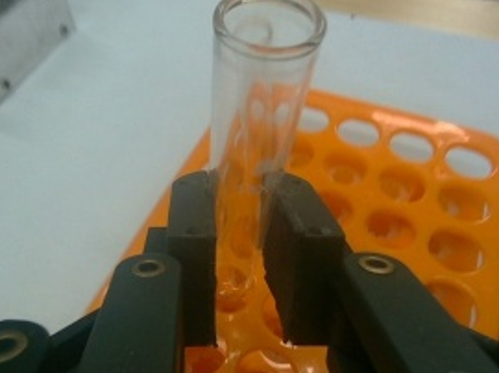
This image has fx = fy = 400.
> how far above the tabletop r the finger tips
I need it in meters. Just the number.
0.078
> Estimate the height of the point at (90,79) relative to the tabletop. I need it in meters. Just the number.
0.000
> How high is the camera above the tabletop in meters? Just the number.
0.174
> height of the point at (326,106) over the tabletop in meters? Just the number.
0.048
